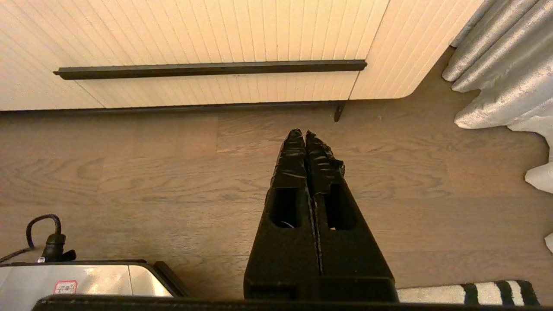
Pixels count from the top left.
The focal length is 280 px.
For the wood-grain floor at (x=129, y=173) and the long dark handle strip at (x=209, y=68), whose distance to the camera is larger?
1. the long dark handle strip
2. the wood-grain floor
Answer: 2. the wood-grain floor
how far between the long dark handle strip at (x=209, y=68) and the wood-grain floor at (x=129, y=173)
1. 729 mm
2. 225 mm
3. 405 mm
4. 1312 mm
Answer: 3. 405 mm
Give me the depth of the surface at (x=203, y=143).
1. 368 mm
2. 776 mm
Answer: 2. 776 mm
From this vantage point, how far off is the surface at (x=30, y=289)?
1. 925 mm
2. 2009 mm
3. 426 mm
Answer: 3. 426 mm
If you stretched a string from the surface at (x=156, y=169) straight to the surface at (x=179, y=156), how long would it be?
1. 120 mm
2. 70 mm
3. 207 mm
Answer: 2. 70 mm
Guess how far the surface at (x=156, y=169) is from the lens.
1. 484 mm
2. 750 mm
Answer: 2. 750 mm
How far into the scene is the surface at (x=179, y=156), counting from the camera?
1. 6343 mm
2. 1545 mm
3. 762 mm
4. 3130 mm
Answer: 3. 762 mm
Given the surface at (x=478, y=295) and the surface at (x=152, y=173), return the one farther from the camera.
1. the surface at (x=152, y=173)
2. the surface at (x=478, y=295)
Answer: 1. the surface at (x=152, y=173)
